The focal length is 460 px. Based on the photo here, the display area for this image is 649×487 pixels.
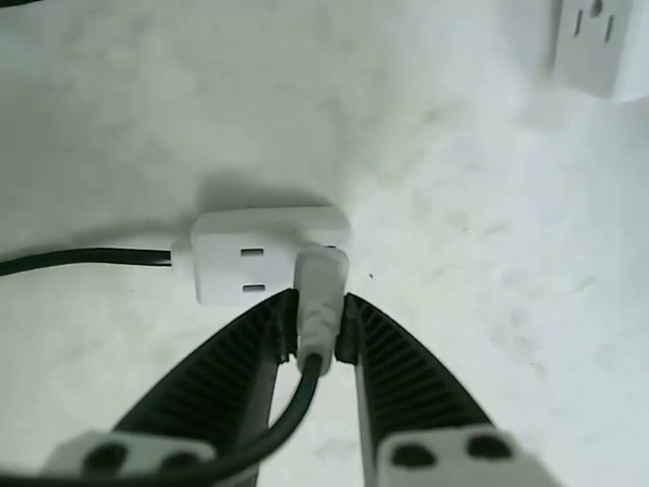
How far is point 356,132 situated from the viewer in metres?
0.149

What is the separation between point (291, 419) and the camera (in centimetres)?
9.1

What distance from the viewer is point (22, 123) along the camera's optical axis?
5.42 inches

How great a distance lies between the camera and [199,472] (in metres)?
0.069

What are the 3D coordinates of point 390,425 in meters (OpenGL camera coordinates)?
(0.011, -0.034, -0.085)

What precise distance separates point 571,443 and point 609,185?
111mm

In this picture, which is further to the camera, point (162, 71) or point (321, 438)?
point (321, 438)

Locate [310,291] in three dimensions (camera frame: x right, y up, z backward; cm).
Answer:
(-0.6, -1.3, -12.1)

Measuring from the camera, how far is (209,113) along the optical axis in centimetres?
14.3

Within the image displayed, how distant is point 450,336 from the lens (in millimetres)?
175

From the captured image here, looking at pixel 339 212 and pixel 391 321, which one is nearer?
pixel 391 321

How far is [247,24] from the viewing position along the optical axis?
13.7cm

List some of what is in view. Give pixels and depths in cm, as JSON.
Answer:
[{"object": "white outlet block", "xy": [265, 266], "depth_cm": 14.3}, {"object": "white two-prong plug", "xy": [321, 276], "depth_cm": 12.1}]

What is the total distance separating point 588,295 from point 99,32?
0.623 feet

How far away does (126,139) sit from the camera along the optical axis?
142 mm

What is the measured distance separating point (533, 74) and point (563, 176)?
37 mm
